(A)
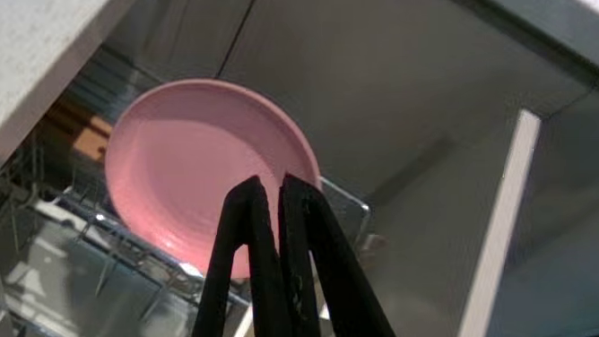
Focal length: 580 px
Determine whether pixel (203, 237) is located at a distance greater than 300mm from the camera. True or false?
true
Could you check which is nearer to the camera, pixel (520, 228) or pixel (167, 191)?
pixel (167, 191)
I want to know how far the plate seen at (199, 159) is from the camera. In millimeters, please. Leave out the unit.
590
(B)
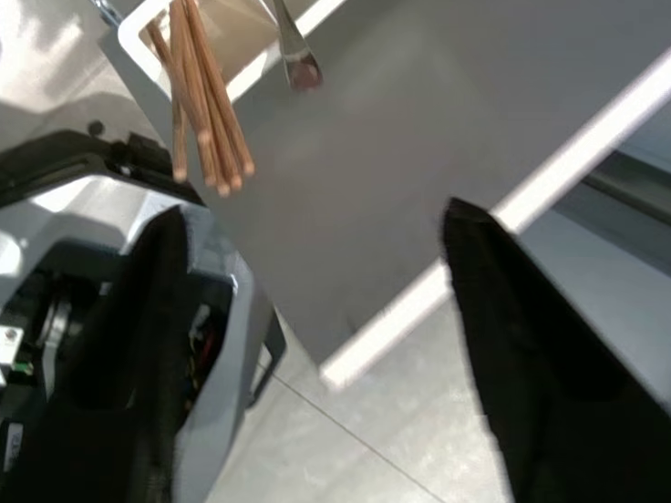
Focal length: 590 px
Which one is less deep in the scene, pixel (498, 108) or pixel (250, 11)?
pixel (498, 108)
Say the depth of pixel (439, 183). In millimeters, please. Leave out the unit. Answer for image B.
291
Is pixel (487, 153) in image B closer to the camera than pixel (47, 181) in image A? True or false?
true
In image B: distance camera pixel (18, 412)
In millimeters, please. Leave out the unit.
758
